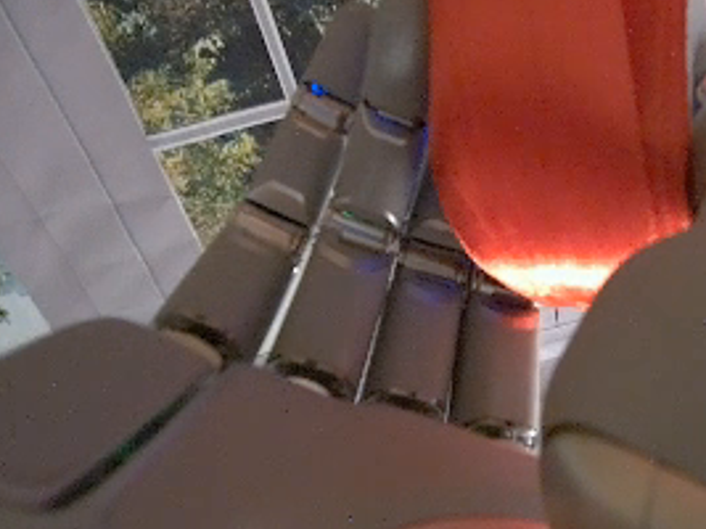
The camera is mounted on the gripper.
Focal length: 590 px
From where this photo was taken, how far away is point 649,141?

roughly 8.2 centimetres

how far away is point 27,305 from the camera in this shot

roughly 58.8 centimetres

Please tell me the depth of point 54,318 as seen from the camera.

roughly 59.2 centimetres

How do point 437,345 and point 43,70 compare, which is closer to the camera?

point 437,345

